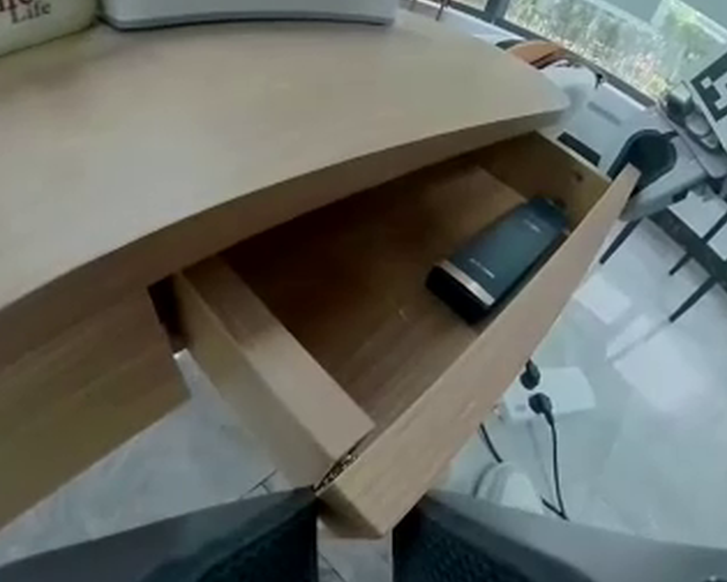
Q1. Tell me if pixel (86, 151) is farther away than pixel (222, 58). Write 1 for yes and 0 for no.
A1. 0

Q2. What's the camera-distance offset of pixel (490, 95) beyond pixel (35, 220)?
A2. 142mm

Q3. Is pixel (467, 121) less than 70mm away from where the picture was taken? Write 1 for yes and 0 for no.
A3. 0

Q4. Tell me the distance between the camera and pixel (319, 312).
A4. 167mm

Q5. What is the distance between the camera and pixel (474, 8)?
A5. 1805mm

Q6. I need the actual distance from pixel (474, 8) to pixel (467, 121), not the on-screen one.
A6. 2421mm

